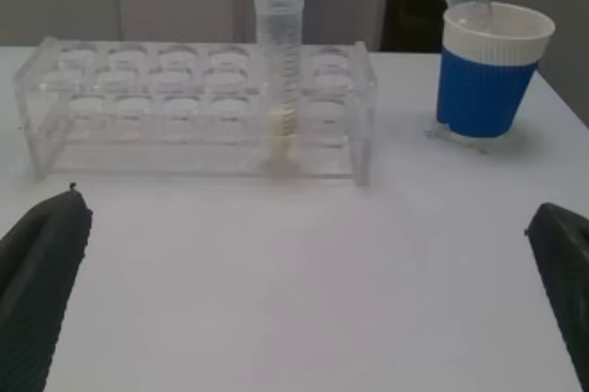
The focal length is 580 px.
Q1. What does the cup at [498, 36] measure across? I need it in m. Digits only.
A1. 0.064

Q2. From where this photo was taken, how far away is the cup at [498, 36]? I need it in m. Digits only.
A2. 0.395

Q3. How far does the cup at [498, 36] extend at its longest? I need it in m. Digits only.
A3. 0.101

